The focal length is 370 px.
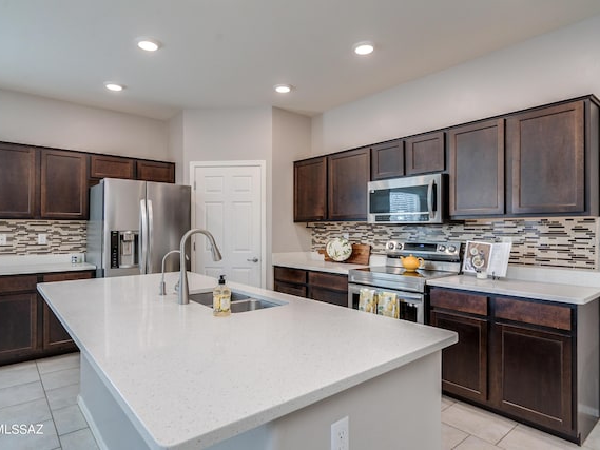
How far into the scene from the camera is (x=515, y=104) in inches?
118

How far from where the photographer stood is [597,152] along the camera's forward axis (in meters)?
2.55

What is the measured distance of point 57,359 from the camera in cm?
351

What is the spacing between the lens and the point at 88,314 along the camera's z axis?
5.58 feet

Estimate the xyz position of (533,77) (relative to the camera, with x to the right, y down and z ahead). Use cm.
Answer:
(180, -114, 292)

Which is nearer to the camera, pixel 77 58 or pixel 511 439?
pixel 511 439

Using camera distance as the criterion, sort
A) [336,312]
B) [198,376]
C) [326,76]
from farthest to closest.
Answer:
1. [326,76]
2. [336,312]
3. [198,376]

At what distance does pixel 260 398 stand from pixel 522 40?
10.8ft

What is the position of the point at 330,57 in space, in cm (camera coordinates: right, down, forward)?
(26, -143, 316)

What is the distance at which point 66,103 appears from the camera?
4.13m

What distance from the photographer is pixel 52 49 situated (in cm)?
291

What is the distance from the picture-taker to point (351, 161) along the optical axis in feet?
12.9

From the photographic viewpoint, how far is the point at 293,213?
15.1 ft

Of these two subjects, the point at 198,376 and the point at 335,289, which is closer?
the point at 198,376

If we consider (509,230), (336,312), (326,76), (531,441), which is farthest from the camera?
(326,76)

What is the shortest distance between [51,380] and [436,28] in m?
4.12

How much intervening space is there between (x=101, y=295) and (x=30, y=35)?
6.84 feet

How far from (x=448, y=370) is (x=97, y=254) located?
3400mm

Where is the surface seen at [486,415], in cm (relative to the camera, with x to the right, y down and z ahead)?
(127, 130, 256)

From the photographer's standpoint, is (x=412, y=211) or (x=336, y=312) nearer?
(x=336, y=312)

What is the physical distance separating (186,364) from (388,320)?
0.92 metres

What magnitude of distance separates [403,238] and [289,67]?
1.97 meters

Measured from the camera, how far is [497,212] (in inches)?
110
